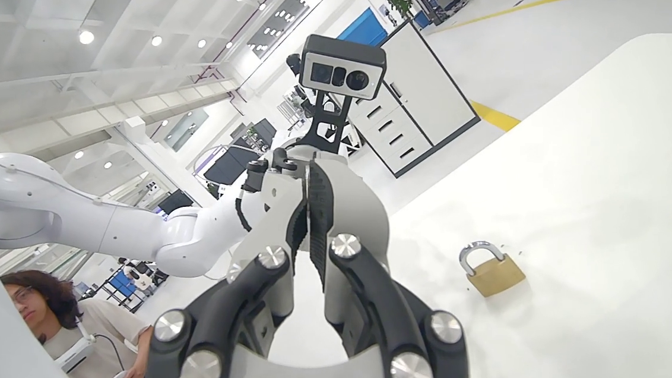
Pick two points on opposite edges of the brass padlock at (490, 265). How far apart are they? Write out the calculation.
Actual size ≈ 4.2 cm
Opposite edges: (470, 282), (505, 254)
Size in pixels = √((505 - 470)² + (282 - 254)²) = 45 px
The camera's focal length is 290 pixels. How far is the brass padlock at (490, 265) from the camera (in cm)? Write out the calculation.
Depth = focal length × actual size / size in pixels = 290 × 4.2 / 45 = 27.1 cm
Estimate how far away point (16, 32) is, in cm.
285.0
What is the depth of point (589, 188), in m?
0.277
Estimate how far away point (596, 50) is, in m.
1.574
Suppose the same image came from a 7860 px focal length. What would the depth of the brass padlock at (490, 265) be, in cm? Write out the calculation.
Depth = focal length × actual size / size in pixels = 7860 × 4.2 / 45 = 733.6 cm
